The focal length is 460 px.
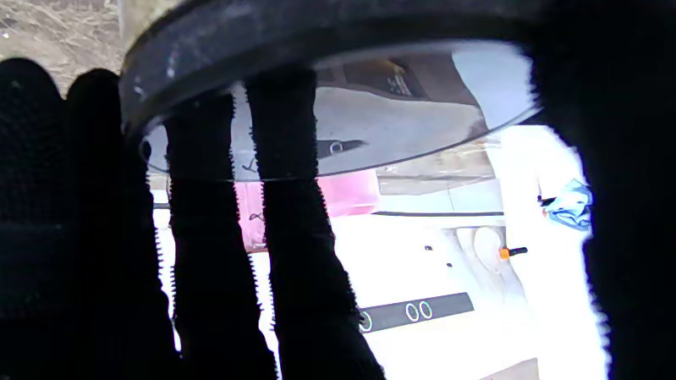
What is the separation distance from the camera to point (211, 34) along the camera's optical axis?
2.64 inches

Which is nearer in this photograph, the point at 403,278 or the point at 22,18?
the point at 22,18

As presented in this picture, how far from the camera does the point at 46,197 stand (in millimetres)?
68

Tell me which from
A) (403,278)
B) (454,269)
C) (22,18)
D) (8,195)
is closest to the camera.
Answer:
(8,195)

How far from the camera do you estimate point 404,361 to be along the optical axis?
0.754m

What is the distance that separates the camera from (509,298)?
3.430ft

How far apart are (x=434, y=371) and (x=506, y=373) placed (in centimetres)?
20.5

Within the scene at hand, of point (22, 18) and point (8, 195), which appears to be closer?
point (8, 195)

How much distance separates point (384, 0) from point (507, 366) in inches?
38.68

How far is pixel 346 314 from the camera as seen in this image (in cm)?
11.1

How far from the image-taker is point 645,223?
2.45 inches

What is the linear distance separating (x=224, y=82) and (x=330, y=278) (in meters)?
0.061

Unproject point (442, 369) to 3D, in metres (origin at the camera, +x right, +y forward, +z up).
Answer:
(0.161, 0.807, -0.289)

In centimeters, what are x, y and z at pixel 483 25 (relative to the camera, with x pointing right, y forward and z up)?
(2.0, 7.1, 2.4)

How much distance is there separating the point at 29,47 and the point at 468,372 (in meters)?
0.838

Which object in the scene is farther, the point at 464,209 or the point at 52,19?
the point at 464,209

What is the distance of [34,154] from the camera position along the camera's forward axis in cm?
6.7

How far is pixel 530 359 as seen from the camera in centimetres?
100.1

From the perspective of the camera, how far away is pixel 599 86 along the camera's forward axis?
6.8 centimetres

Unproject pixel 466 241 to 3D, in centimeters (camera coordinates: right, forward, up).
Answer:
(25.4, 102.7, -10.4)

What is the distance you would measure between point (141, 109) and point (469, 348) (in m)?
0.892

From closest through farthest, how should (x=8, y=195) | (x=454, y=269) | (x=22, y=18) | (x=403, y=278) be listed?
(x=8, y=195), (x=22, y=18), (x=403, y=278), (x=454, y=269)

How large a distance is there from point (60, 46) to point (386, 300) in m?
0.664
